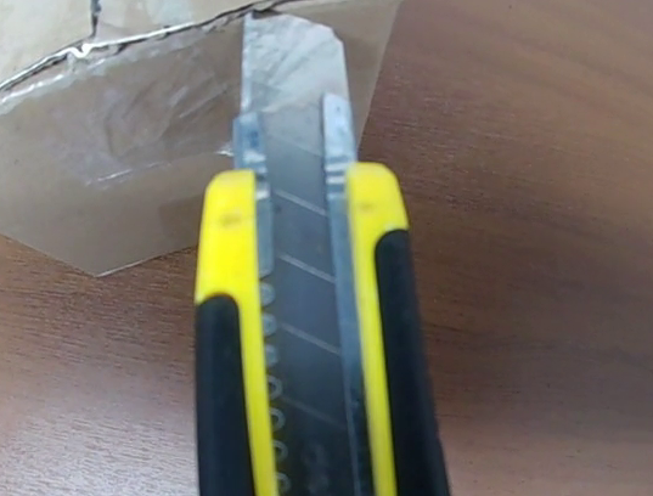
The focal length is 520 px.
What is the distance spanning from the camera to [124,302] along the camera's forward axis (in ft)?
0.764

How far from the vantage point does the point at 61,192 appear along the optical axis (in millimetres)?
135

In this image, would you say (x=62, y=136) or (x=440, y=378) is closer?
(x=62, y=136)

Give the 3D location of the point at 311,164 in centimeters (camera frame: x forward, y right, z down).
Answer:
(7.7, -0.2, -1.3)

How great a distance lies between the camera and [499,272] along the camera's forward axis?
0.256m

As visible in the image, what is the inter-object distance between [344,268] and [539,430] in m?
0.219

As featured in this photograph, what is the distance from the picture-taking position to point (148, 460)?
0.217m

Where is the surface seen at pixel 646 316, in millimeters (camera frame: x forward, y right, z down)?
(261, 191, 38)

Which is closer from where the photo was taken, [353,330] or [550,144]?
[353,330]

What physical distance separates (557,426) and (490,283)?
0.086 metres

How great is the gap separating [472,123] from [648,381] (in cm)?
18.5

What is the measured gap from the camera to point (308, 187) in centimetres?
7.6

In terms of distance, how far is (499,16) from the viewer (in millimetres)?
298

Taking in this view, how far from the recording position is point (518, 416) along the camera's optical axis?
239mm

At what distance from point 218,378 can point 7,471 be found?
0.233 m

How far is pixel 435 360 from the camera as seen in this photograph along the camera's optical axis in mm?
242

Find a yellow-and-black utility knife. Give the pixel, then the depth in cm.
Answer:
(309,373), 6.6 cm
